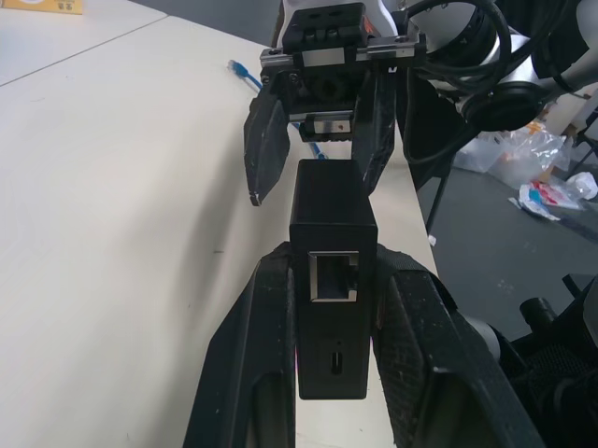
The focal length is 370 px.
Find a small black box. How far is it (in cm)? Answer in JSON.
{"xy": [333, 223], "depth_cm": 8.0}
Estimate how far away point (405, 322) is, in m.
0.065
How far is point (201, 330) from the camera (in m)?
0.196
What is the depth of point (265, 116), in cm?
16.2
